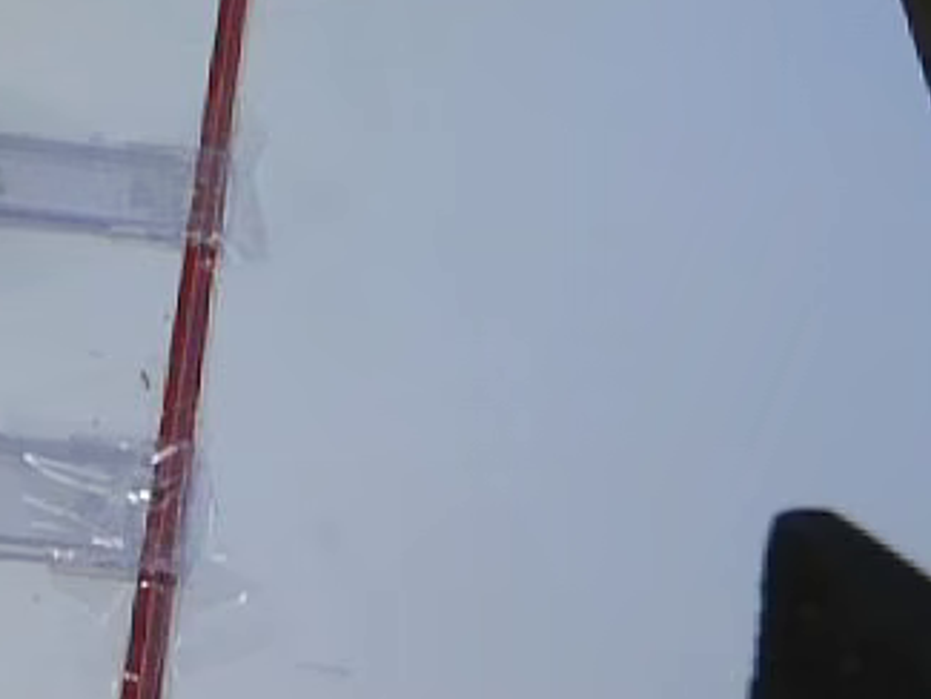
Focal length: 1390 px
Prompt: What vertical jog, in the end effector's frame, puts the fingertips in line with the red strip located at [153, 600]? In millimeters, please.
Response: down by 160

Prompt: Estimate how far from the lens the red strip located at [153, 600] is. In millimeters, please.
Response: 380

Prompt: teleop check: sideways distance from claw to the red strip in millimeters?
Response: left by 33

